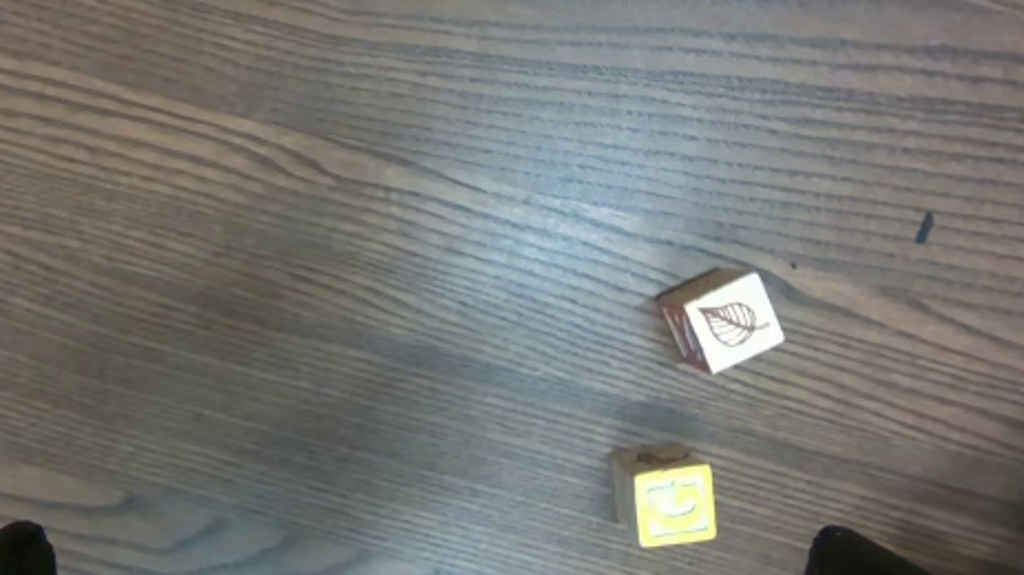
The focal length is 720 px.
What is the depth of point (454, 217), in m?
0.293
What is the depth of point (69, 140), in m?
0.288
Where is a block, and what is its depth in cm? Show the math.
Position in the image: (717, 310)
Edges: (676, 339), (769, 297)
Span in the image = sqrt((769 - 676)^2 + (339 - 297)^2) = 102 px
Actual span: about 3.7 cm
Depth = focal length * actual span / span in the image = 720 * 3.7 / 102 = 26.1 cm
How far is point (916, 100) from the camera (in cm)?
29.2
